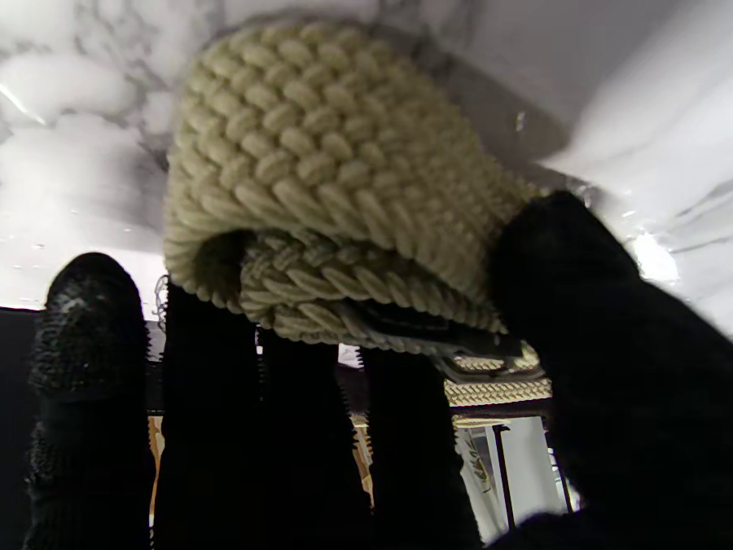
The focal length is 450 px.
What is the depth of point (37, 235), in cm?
11.8
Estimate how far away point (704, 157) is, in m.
0.105
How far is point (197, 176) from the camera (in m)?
0.067
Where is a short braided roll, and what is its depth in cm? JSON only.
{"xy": [341, 200], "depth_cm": 6.1}
